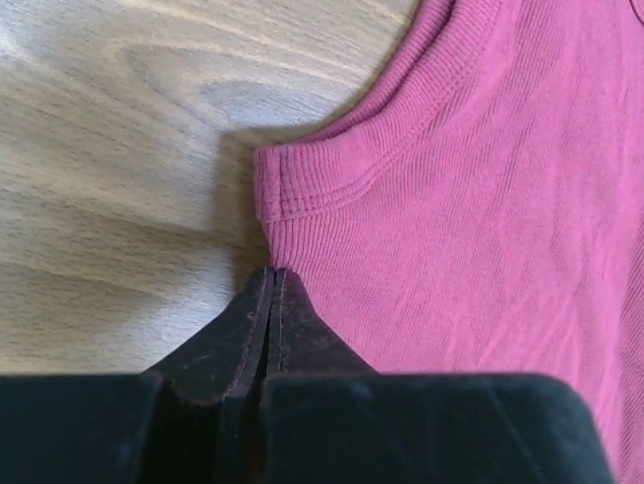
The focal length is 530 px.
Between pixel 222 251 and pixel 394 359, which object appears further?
pixel 394 359

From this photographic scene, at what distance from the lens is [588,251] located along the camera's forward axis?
25.0cm

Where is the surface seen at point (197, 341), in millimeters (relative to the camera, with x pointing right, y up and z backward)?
(-22, -17, -92)

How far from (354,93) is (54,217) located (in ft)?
0.333

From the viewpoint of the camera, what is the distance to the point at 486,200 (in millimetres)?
212

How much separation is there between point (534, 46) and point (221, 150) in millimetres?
128

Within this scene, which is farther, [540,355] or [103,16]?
[540,355]

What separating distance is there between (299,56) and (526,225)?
125mm

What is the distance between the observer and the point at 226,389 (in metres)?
0.068

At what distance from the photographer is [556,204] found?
9.09 inches

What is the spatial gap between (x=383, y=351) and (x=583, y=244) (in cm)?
11.1

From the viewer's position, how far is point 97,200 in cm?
14.7

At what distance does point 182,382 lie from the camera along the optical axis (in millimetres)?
72

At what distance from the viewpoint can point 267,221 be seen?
161 mm

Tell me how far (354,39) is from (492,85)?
5.9cm

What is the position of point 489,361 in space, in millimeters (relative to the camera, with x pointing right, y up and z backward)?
(75, -53, -240)

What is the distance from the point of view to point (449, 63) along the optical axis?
0.181 m

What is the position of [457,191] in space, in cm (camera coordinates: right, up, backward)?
(5.2, 2.0, -20.3)

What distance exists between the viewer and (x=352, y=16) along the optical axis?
0.549 feet

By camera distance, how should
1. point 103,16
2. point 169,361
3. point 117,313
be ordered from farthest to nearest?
point 117,313, point 103,16, point 169,361

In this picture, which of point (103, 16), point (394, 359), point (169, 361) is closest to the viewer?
point (169, 361)

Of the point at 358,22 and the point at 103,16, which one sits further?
the point at 358,22

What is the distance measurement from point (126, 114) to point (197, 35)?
3.1 centimetres
